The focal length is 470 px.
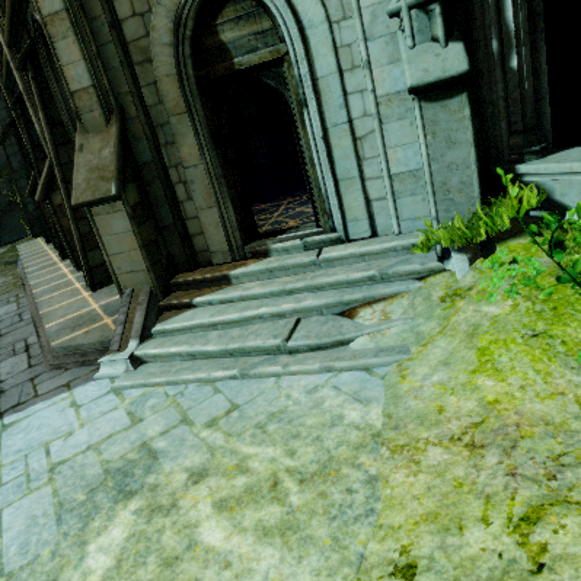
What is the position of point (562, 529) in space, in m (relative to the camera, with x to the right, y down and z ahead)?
(1.38, 1.21, 2.50)

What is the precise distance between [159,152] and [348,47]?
3.10m

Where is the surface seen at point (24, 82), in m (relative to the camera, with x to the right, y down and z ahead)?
(-6.21, -4.86, 10.32)

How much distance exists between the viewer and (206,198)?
23.2 ft

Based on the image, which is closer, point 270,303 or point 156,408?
point 156,408

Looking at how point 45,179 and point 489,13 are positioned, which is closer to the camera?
point 489,13

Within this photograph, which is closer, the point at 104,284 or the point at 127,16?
the point at 127,16

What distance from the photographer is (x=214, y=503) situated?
383 cm

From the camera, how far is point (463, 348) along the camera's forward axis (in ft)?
15.0

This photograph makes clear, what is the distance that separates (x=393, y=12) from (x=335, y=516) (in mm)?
5321

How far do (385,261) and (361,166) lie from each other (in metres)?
1.36

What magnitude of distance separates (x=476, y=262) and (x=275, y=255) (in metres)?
2.92

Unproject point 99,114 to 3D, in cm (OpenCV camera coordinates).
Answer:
(-277, -256, 650)

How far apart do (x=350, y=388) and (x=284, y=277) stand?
2.43 meters

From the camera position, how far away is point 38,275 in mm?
12505

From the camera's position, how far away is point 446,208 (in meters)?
5.80

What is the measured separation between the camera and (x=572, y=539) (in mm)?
2430

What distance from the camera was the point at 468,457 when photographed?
11.0 ft

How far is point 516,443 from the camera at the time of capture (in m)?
3.20

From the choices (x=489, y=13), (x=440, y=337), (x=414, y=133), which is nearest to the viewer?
(x=440, y=337)

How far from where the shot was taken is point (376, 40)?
5745 millimetres

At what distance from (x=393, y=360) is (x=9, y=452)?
4.43m

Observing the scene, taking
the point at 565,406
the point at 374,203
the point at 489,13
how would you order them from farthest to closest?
the point at 374,203 > the point at 489,13 > the point at 565,406
